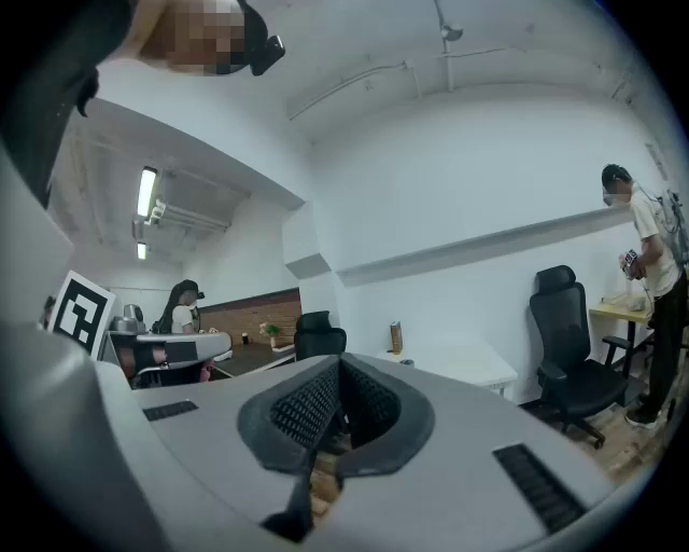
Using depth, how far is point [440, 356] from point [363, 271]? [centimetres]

88.0 cm

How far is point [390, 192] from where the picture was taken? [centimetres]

118.1 cm

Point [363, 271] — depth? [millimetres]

1407 mm

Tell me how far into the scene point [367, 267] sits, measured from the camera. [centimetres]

139.3 cm

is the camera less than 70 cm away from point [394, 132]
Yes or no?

no

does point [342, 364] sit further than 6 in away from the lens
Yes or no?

no

